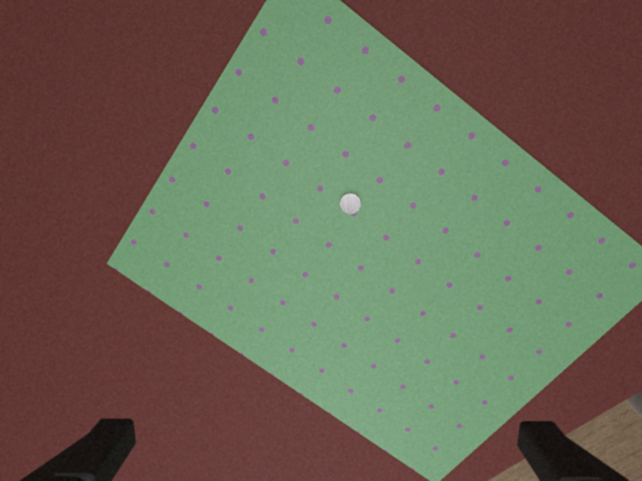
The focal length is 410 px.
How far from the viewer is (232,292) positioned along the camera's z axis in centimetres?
40.4

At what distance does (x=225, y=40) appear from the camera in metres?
0.340

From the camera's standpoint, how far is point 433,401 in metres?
0.423

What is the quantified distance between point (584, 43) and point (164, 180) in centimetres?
36.5

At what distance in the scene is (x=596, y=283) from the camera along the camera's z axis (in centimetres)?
37.4

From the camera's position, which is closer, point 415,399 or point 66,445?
point 415,399

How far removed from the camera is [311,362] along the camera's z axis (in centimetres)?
42.0

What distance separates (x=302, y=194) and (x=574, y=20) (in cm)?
25.2

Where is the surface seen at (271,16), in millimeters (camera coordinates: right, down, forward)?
(-40, -179, 332)

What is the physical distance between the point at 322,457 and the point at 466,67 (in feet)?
1.354

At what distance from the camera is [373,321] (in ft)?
1.319

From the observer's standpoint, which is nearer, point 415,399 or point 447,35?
point 447,35

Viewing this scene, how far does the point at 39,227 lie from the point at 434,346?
0.400 meters

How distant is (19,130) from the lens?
375mm

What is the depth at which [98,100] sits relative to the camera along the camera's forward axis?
362 millimetres

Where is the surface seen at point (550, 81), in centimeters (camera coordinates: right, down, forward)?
(18.3, -12.7, 33.1)

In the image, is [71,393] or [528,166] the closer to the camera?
[528,166]
